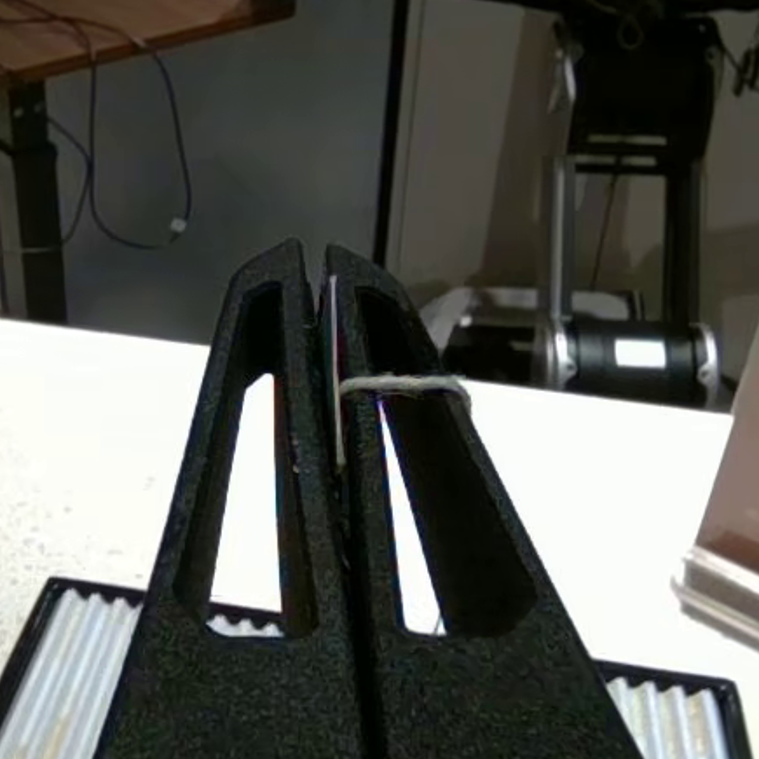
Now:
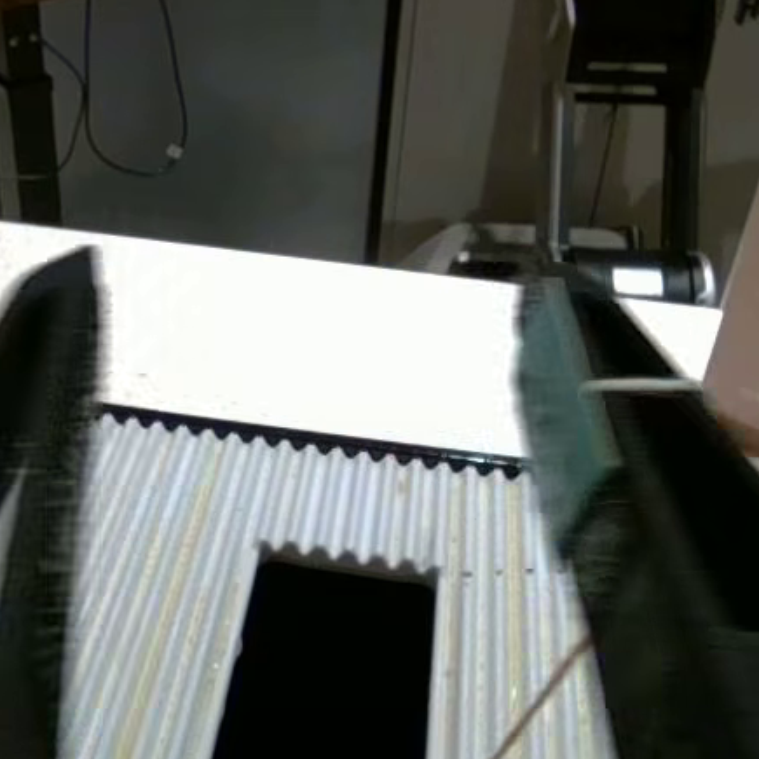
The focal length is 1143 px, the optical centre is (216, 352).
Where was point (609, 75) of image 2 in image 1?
[610, 147]
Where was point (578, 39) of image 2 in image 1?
[578, 112]
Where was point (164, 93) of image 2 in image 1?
[168, 157]
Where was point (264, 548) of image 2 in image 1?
hidden
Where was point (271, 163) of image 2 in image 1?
[273, 225]
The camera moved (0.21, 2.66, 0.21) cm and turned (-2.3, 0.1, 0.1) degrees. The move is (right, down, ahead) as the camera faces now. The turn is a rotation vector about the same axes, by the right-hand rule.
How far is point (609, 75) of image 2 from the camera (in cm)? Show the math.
In image 1: (610, 147)
Lens distortion: small
Without the rotation = (610, 147) rotated by (2.3, -0.1, -0.1) degrees = (611, 99)
Disparity in y = 99 - 75 = 24 px
Pixels from centre = 99 - 352 = -253 px
Depth = (focal length × move down - pixels from centre × move ahead) / disparity = (1143 × 2.66 - (-253) × 0.21) / 24 = (3040.38 - (-53.13)) / 24 = 3093.51 / 24 = 128.9 cm
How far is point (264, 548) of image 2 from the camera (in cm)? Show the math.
In image 1: hidden, so can't triangulate
Estimated depth ≈ 39.6 cm
